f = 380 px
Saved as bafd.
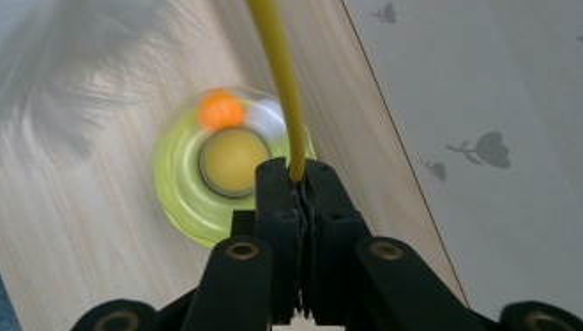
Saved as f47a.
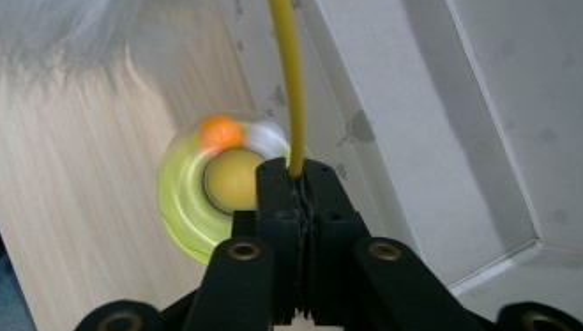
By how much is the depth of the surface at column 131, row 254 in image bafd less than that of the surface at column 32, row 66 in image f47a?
11.7 cm
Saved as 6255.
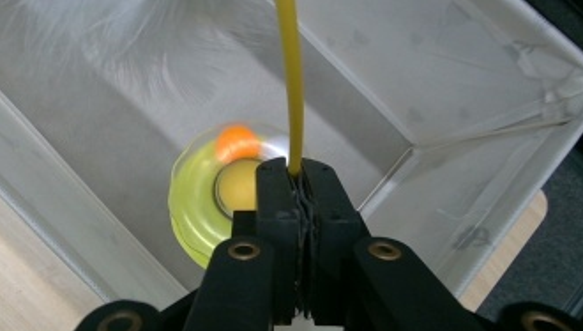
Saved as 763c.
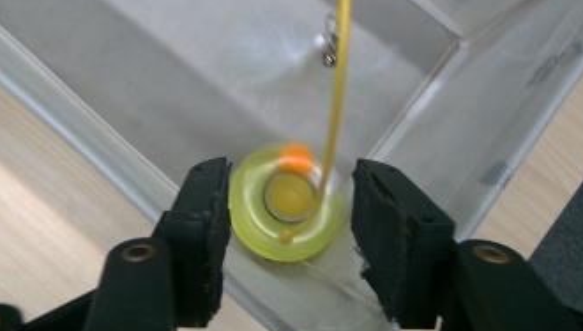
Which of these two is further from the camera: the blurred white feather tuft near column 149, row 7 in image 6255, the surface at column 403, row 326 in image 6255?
The blurred white feather tuft near column 149, row 7 in image 6255
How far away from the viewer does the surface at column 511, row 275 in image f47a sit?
~44.7 cm
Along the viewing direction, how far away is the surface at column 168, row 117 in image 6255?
~37.2 cm
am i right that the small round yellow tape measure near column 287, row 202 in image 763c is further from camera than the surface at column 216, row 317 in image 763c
Nope
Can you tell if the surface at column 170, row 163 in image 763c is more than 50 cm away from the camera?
Nope
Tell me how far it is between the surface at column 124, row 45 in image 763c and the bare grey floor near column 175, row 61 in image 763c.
~4.9 cm
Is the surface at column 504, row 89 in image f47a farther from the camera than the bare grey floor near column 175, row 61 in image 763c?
Yep
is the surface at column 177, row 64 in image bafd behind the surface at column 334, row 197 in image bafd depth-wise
Yep
